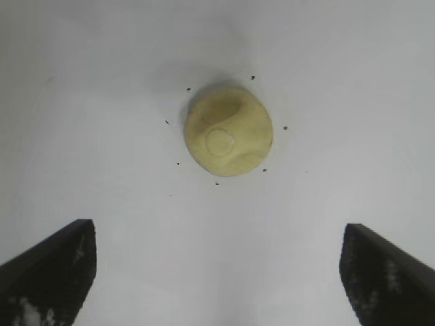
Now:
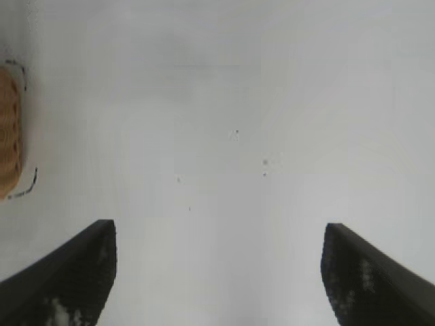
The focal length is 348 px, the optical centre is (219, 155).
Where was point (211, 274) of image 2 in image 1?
[192, 273]
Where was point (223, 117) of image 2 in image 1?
[232, 70]
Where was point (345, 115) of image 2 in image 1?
[399, 86]
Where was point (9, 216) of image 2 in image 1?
out of view
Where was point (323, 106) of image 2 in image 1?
[372, 70]
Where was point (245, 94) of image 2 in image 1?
[266, 39]
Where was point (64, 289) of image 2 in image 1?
on the gripper
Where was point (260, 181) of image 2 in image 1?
[271, 163]
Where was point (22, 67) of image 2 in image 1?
out of view
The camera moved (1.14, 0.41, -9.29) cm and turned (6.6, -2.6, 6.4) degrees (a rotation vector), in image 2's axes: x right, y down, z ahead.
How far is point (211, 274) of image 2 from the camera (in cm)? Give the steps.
Match in image 1: (192, 273)
Lens distortion: small
Without the rotation = (192, 273) rotated by (-6.6, 2.6, -6.4) degrees = (223, 321)
Shift in y = 321 − 274 = 47 px
Pixels from centre = 321 − 155 = 166 px
Depth = (focal length × move down − pixels from centre × move ahead) / shift = (348 × 0.41 − 166 × (-9.29)) / 47 = (142.68 − (-1542.14)) / 47 = 1684.82 / 47 = 35.8 cm
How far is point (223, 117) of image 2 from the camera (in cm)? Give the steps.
Match in image 1: (232, 70)
Lens distortion: small
Without the rotation = (232, 70) rotated by (-6.6, 2.6, -6.4) degrees = (240, 110)
Shift in x = 240 − 223 = 17 px
Pixels from centre = 240 − 219 = 21 px
Depth = (focal length × move right − pixels from centre × move ahead) / shift = (348 × 1.14 − 21 × (-9.29)) / 17 = (396.72 − (-195.09)) / 17 = 591.81 / 17 = 34.8 cm
